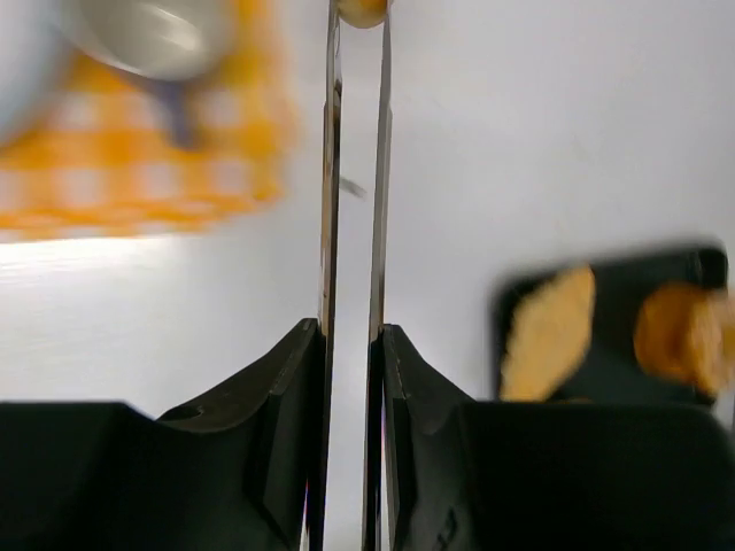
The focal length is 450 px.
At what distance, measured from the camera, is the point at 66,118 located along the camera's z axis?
0.998 ft

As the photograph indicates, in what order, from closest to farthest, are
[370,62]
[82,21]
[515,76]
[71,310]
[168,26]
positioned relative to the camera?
[82,21] < [168,26] < [71,310] < [370,62] < [515,76]

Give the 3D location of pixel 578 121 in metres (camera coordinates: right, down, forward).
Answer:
(0.219, -0.165, 0.466)

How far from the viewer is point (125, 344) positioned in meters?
0.353

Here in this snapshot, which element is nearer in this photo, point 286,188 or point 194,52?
point 194,52

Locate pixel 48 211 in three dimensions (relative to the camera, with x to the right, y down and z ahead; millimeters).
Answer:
(-219, -47, 307)

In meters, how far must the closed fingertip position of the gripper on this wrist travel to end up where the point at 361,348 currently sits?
0.278

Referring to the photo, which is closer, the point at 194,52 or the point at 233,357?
the point at 194,52

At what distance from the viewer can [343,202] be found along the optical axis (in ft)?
1.297

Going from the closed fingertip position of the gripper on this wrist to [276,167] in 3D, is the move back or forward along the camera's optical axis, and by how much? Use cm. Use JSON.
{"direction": "forward", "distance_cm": 21.5}

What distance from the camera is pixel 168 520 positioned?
4.8 cm

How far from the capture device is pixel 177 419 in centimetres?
7.1

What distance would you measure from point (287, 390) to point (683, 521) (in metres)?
0.075

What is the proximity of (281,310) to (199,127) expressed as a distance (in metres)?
0.160

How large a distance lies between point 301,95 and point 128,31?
129 mm

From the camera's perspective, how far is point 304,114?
0.371m

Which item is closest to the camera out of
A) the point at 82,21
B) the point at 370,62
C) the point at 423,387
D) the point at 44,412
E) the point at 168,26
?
the point at 44,412

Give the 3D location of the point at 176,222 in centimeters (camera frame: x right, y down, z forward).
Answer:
(-14.7, -4.4, 34.5)

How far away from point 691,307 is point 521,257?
20.8 centimetres

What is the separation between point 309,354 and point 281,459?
40 mm

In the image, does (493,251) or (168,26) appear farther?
(493,251)

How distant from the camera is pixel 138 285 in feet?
1.146

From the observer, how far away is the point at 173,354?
0.367 metres

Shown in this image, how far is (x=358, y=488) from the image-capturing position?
1.462 feet

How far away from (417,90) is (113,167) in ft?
0.842

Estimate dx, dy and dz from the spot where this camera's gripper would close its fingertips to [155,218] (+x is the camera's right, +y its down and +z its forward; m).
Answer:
(-0.153, -0.063, 0.187)

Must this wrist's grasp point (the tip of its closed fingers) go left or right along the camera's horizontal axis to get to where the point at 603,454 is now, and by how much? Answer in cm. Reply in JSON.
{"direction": "right", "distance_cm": 2.3}
